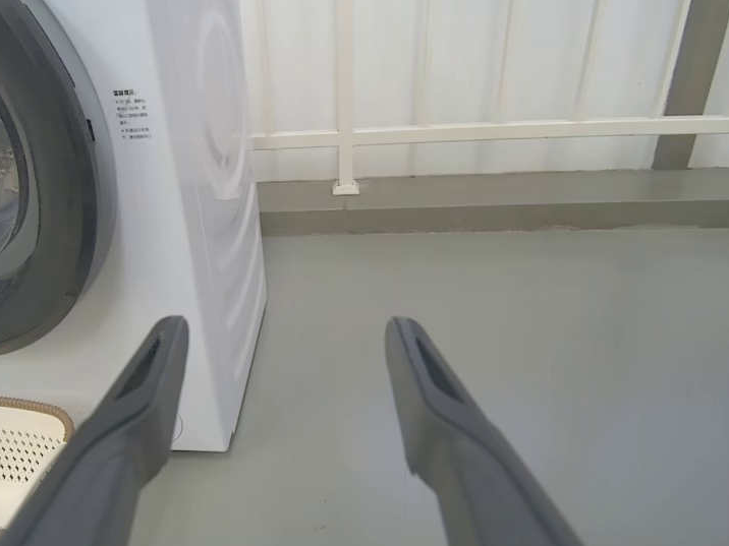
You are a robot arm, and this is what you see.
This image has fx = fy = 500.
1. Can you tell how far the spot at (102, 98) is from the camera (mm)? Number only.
402
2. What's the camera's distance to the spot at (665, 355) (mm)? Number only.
866
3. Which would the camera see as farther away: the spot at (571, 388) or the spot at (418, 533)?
spot at (571, 388)
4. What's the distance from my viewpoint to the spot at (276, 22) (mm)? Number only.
1154
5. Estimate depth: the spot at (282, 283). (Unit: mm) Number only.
1062
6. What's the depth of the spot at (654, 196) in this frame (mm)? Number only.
1299
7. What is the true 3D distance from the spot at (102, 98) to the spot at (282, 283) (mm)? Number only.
685
